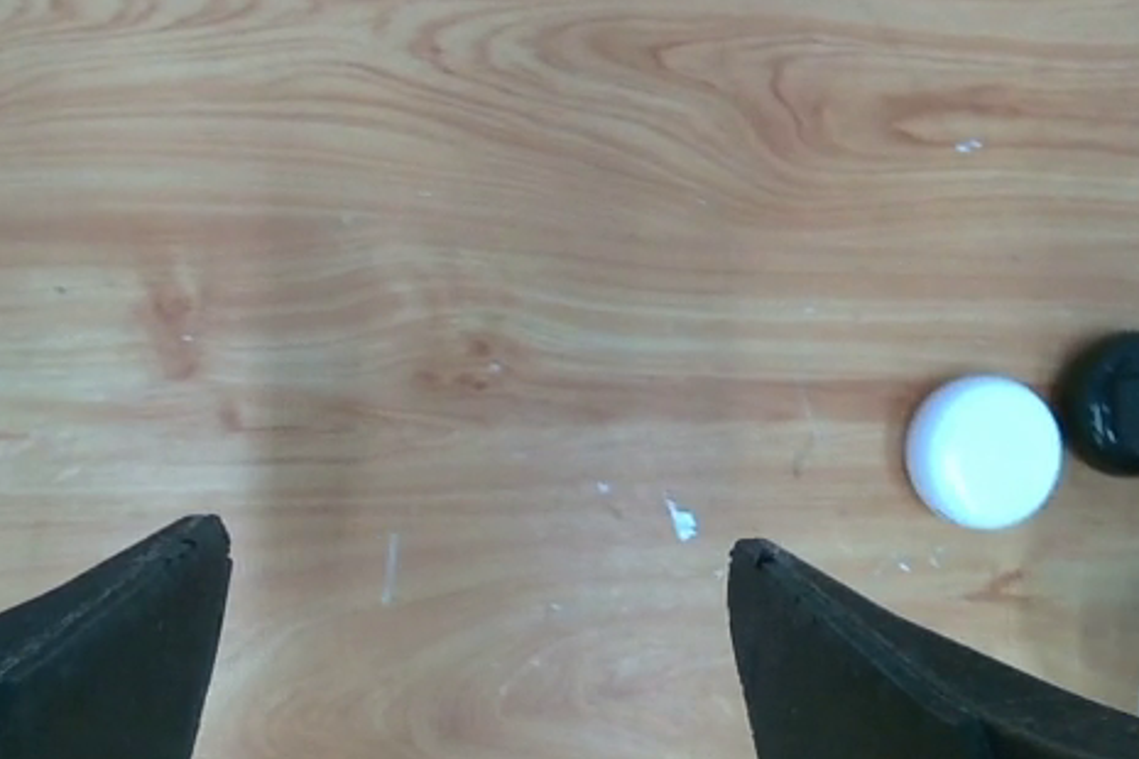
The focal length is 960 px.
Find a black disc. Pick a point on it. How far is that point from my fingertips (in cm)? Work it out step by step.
Where the fingertips would meet: at (470, 548), depth ~ 14.9 cm
Black disc: at (1132, 395), depth ~ 30.6 cm
Forward = object depth - fingertip depth = 30.6 - 14.9 = 15.7 cm
Right of the fingertips ~ 21.3 cm
Down from the fingertips ~ -3.0 cm
Distance = sqrt(forward**2 + right**2 + down**2) = sqrt(15.7**2 + 21.3**2 + (-3.0)**2) = 26.6 cm
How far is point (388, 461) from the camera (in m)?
0.29
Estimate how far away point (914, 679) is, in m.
0.09
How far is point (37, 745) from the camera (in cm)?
8.9
